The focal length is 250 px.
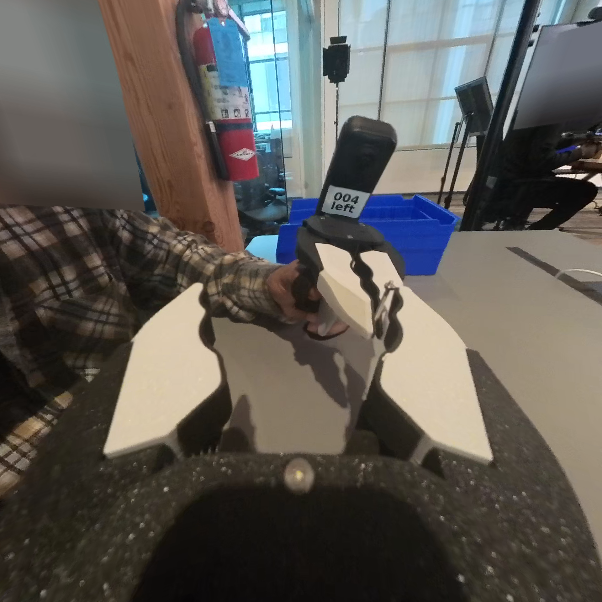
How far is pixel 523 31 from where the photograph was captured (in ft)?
2.72

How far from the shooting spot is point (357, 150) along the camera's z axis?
0.20m

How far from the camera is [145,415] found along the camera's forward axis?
0.06 metres

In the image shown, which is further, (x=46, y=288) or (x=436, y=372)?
(x=46, y=288)

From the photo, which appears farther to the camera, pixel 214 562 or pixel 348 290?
pixel 348 290

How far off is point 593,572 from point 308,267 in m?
0.18

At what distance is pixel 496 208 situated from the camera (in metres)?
1.96

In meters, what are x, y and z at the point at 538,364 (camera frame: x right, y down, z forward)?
(0.255, 0.068, 0.271)

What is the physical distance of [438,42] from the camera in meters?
3.70

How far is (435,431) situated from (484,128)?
6.854ft

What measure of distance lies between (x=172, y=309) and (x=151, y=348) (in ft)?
0.07

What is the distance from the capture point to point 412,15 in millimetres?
3589

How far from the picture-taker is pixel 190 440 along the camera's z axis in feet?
0.21

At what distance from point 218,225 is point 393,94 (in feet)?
16.01

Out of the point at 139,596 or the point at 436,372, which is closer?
the point at 139,596

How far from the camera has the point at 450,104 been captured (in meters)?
4.07

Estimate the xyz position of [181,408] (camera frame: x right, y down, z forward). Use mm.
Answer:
(-31, 28, 65)

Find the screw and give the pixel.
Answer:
(382, 309)
